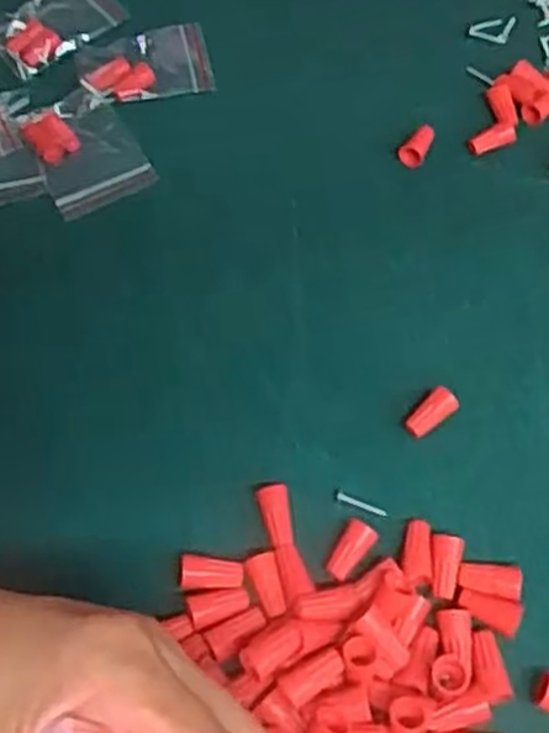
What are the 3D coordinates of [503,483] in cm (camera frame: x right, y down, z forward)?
(9.1, 4.6, 36.2)

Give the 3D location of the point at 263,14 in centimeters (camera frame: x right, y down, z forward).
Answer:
(-0.7, -21.3, 52.9)

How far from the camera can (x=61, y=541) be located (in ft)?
1.157

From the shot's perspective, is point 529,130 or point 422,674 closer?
point 422,674

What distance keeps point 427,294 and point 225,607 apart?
167 mm

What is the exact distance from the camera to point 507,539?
35.0cm

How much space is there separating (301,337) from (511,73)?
0.187m

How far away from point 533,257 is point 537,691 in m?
0.192

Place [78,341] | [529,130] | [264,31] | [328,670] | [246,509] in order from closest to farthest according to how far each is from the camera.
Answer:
[328,670]
[246,509]
[78,341]
[529,130]
[264,31]

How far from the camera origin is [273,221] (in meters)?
0.436

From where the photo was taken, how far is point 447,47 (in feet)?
1.601

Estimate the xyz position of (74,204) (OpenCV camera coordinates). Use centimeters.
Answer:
(-9.7, -7.9, 43.1)

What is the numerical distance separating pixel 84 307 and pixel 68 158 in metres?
0.083

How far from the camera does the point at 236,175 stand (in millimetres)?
446

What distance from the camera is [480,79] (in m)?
0.467

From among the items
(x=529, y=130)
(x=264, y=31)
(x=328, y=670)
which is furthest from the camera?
(x=264, y=31)

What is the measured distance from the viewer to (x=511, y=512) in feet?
1.166

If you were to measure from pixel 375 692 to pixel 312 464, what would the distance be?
0.290 ft

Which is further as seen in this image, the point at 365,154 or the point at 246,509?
the point at 365,154

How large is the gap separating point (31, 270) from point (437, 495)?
0.212 meters

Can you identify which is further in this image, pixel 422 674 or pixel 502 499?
pixel 502 499

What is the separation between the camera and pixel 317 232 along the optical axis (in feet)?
1.411

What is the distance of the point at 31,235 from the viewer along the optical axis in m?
0.428
